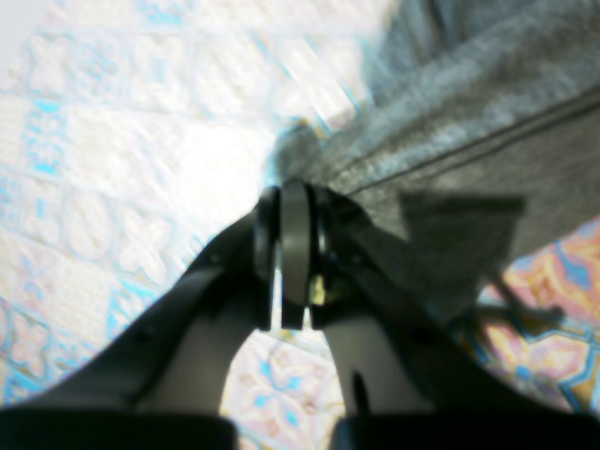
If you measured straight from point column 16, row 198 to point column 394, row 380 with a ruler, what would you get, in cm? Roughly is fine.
60
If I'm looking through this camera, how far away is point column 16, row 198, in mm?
474
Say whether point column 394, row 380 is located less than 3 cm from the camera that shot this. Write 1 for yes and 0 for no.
0
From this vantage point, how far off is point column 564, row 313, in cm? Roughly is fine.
20
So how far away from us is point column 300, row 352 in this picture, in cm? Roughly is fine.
29
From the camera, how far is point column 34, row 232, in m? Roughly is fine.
0.46
